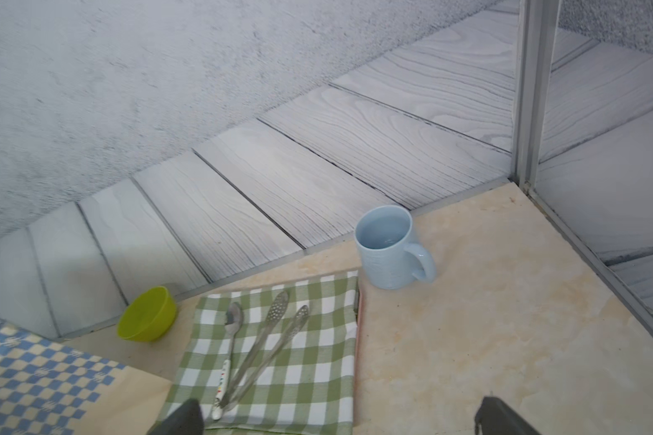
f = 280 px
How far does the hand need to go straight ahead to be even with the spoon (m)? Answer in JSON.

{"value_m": 0.323}

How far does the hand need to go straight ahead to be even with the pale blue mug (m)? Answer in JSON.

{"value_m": 0.266}

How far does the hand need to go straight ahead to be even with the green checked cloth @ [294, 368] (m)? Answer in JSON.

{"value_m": 0.219}

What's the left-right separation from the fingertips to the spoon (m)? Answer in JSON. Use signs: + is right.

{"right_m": -0.194}

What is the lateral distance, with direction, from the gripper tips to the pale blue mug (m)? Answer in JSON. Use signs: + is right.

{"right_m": 0.059}

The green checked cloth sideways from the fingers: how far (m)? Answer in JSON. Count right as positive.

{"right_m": -0.073}

